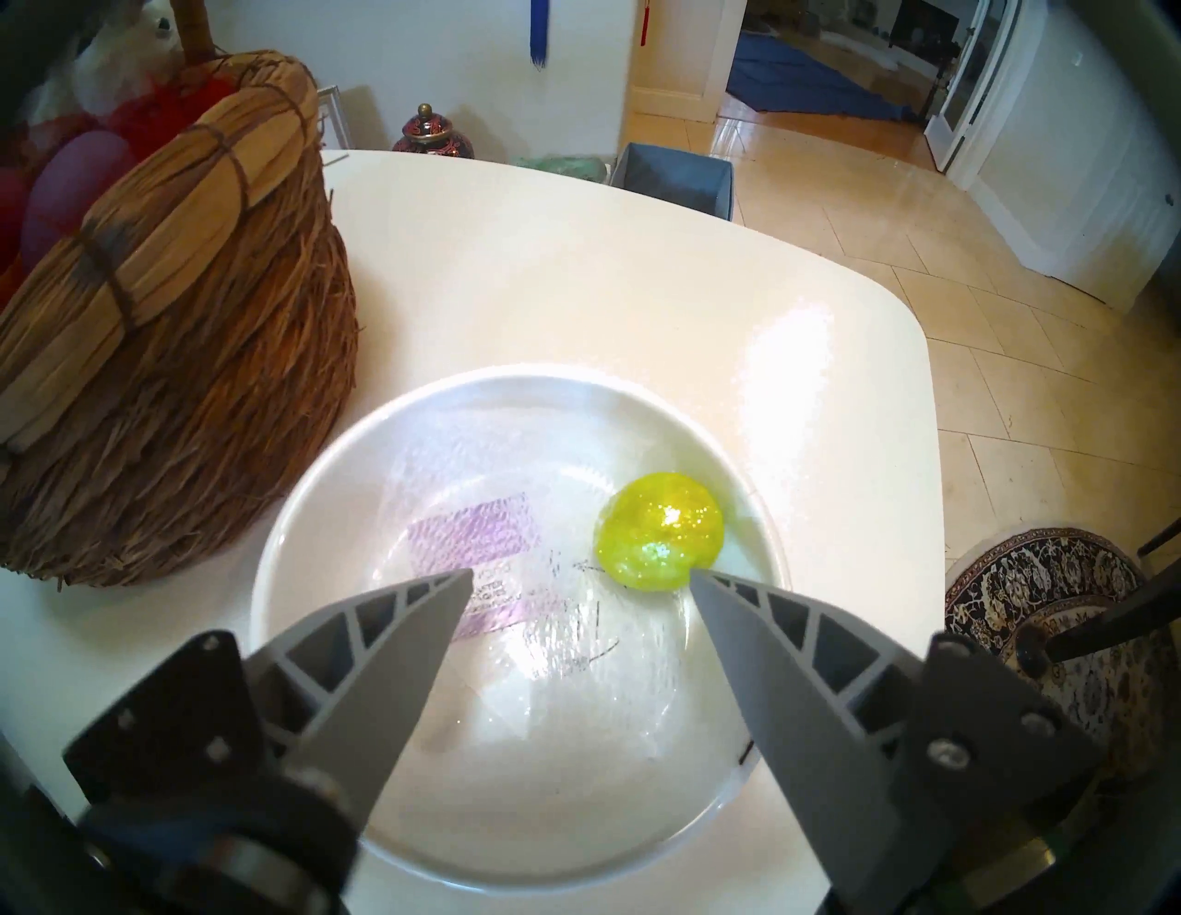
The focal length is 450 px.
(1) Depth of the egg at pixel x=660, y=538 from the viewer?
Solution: ~0.125m.
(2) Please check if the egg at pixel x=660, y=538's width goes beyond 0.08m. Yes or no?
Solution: No.
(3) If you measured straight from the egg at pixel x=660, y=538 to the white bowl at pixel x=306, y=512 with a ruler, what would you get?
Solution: ~0.099m.
